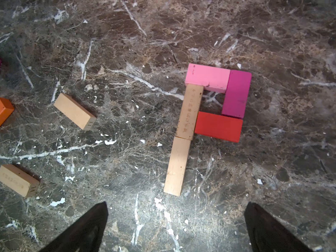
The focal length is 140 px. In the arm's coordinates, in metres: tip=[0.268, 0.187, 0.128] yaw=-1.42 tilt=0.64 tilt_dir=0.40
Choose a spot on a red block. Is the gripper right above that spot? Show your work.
Red block: pixel (218, 126)
Spot straight below the gripper: (189, 179)
Gap right in the picture ≈ 0.041 m
Gap up in the picture ≈ 0.070 m
Picture right, in the arm's axes = (cos(yaw), sin(yaw)) = (cos(-1.42), sin(-1.42)) = (0.150, -0.989)
Picture up, in the arm's axes = (-sin(yaw), cos(yaw)) = (0.989, 0.150)
Move = gap right · picture right + gap up · picture up = 0.041 · (0.150, -0.989) + 0.070 · (0.989, 0.150) = (0.075, -0.030) m
New position = tip + move = (0.268, 0.187) + (0.075, -0.030) = (0.343, 0.157) m
Distance to move = √(0.075² + (-0.030)²) = 0.081 m
Lined up (within 0.02 m)? 0.081 ≥ 0.02, so no
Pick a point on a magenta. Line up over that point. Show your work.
Magenta: pixel (235, 95)
Spot straight below the gripper: (189, 179)
Gap right in the picture ≈ 0.065 m
Gap up in the picture ≈ 0.109 m
Picture right, in the arm's axes = (cos(yaw), sin(yaw)) = (cos(-1.42), sin(-1.42)) = (0.150, -0.989)
Picture up, in the arm's axes = (-sin(yaw), cos(yaw)) = (0.989, 0.150)
Move = gap right · picture right + gap up · picture up = 0.065 · (0.150, -0.989) + 0.109 · (0.989, 0.150) = (0.118, -0.048) m
New position = tip + move = (0.268, 0.187) + (0.118, -0.048) = (0.386, 0.139) m
Distance to move = √(0.118² + (-0.048)²) = 0.127 m
Lined up before the move (within 0.02 m)? 0.127 ≥ 0.02, so no
